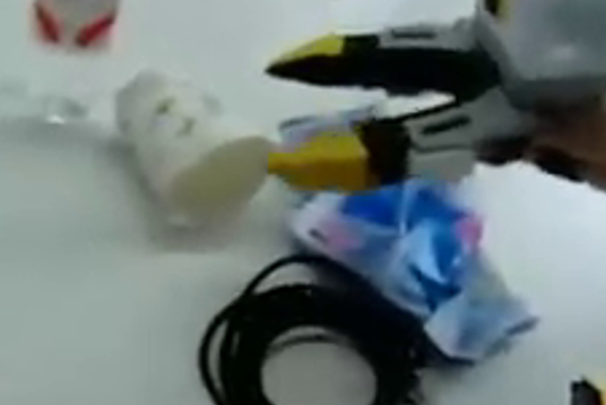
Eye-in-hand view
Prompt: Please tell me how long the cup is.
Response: 9.4 centimetres.

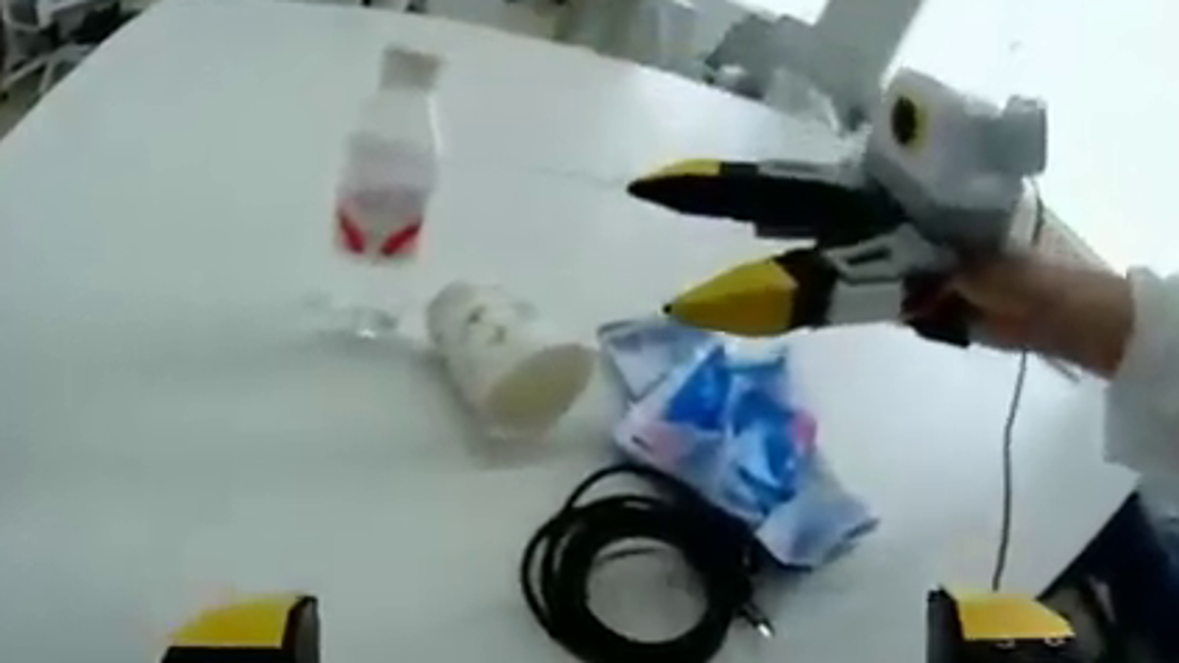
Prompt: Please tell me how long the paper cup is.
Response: 9.5 centimetres.

